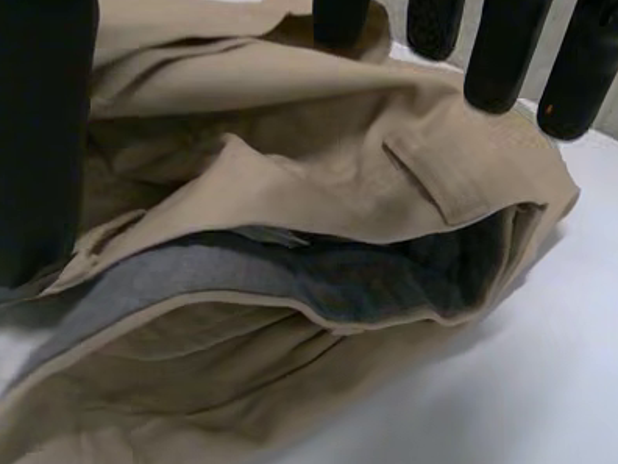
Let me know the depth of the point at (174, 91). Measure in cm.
approx. 22.0 centimeters
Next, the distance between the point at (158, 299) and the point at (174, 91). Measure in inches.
approx. 3.6 inches
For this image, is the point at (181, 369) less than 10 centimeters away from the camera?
nope
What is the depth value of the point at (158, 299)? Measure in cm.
approx. 16.0 centimeters
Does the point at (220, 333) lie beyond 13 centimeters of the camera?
yep
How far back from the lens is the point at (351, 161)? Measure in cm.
approx. 23.3 centimeters
